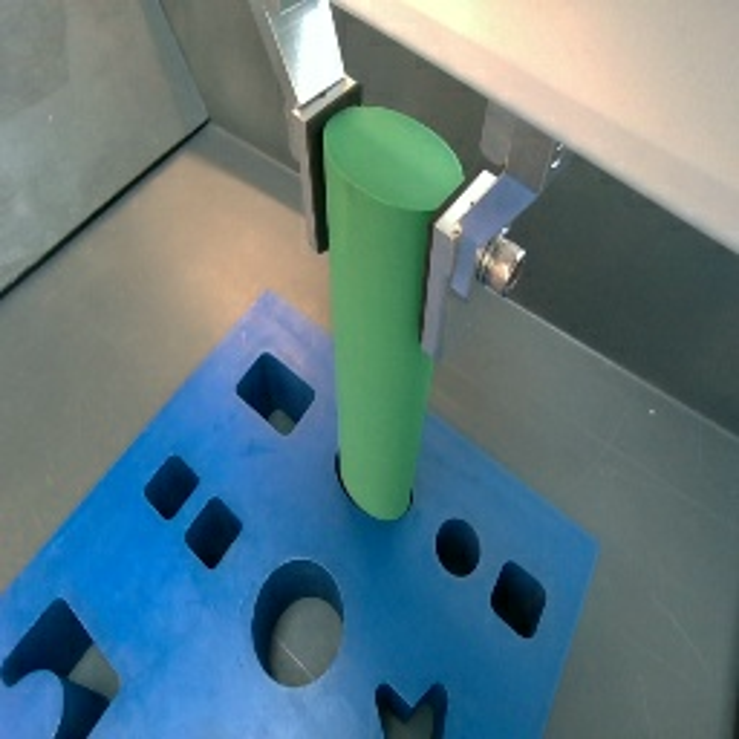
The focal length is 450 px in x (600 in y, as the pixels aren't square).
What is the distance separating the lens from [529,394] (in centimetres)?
32.6

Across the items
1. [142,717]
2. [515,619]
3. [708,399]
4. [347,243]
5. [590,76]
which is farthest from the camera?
[708,399]

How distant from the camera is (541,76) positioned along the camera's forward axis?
71mm

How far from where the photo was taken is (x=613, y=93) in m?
0.065

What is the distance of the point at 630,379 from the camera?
332 millimetres

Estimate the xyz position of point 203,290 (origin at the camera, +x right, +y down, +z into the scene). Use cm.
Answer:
(-13.1, -4.9, 37.2)

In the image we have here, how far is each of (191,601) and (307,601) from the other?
0.070 m

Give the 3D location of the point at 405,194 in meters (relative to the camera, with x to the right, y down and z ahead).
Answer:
(0.011, -0.033, 0.112)

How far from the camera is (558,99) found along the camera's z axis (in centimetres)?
7.0

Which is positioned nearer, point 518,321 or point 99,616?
point 99,616

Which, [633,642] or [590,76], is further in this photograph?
[633,642]

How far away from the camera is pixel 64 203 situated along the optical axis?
0.398 metres

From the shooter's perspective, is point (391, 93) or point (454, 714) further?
point (391, 93)

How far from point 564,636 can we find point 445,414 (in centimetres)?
13.6

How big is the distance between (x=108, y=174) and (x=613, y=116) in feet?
1.510

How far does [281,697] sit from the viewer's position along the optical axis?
0.196m

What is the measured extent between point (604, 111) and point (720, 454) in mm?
325

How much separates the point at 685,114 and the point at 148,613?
237 millimetres

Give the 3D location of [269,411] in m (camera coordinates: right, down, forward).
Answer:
(-0.064, 0.022, 0.314)

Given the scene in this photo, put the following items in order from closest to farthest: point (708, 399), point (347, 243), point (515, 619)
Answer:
point (347, 243)
point (515, 619)
point (708, 399)

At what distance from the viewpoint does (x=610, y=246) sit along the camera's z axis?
305 millimetres

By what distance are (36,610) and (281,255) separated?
254mm

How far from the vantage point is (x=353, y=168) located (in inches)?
4.57
